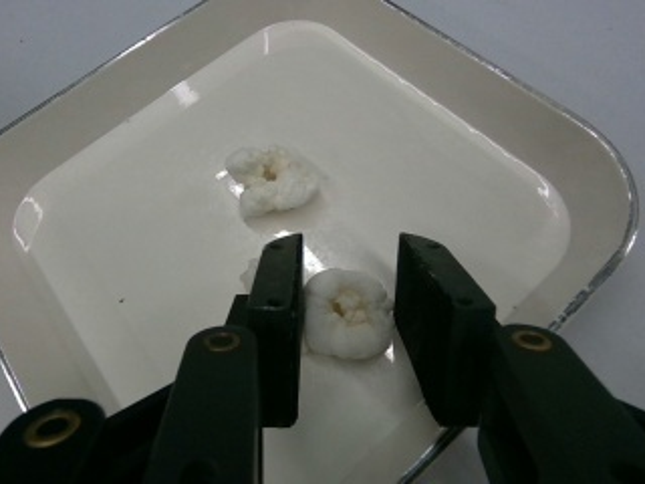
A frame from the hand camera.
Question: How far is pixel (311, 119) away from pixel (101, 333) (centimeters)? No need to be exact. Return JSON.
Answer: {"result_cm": 9}

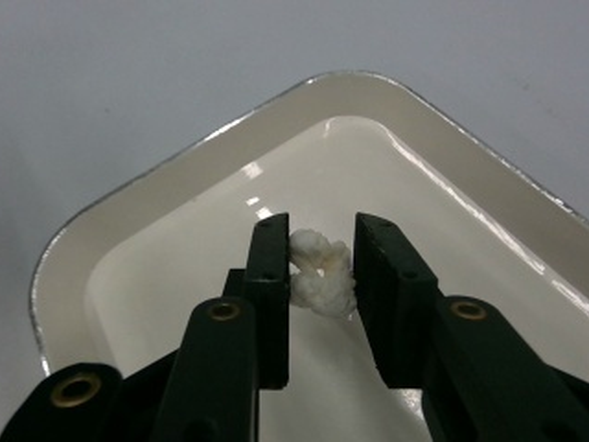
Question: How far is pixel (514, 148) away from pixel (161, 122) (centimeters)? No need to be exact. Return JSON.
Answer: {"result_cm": 15}

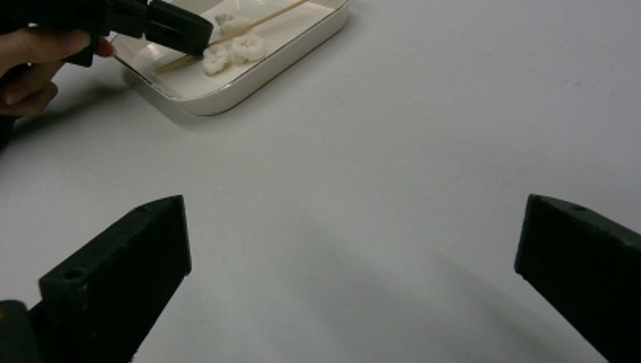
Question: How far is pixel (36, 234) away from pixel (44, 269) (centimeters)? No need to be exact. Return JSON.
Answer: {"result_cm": 3}

